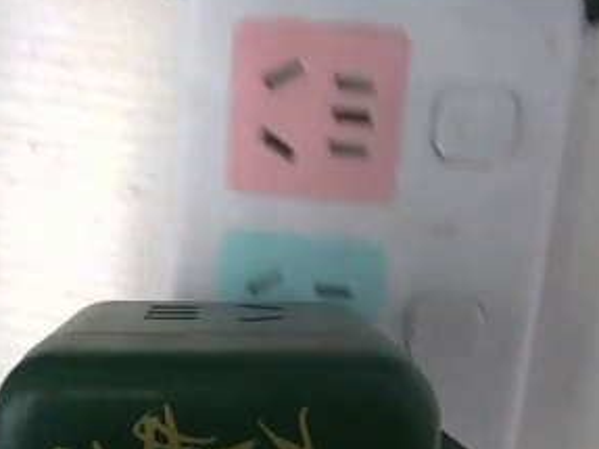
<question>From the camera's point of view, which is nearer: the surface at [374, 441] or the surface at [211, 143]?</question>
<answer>The surface at [374, 441].</answer>
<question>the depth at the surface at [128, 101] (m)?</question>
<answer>0.220 m.</answer>
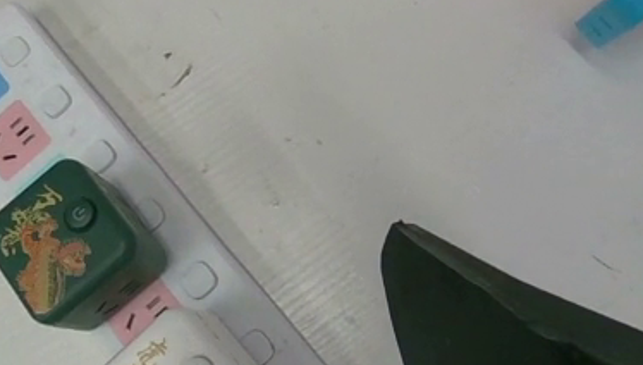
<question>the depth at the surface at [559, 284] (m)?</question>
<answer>0.374 m.</answer>
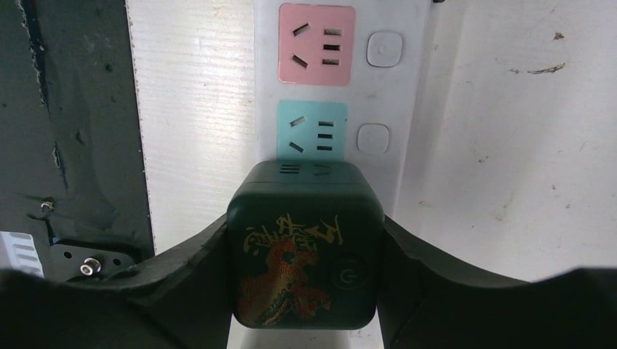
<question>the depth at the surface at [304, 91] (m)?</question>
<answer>0.150 m.</answer>
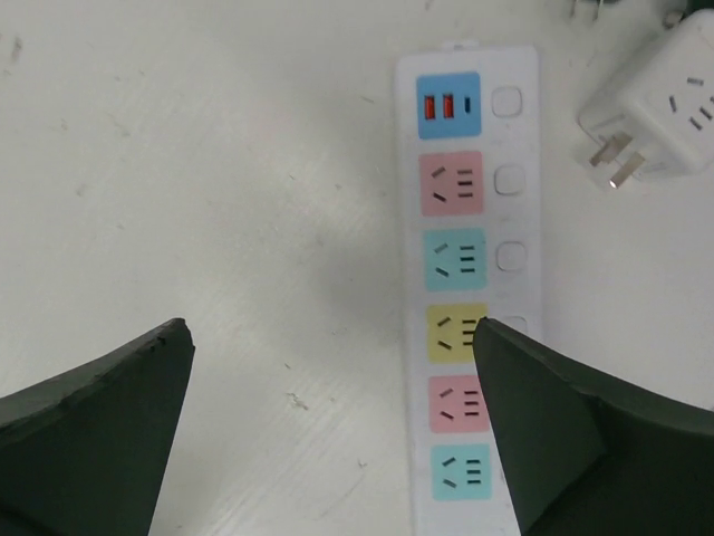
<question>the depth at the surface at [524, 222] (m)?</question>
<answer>0.269 m.</answer>
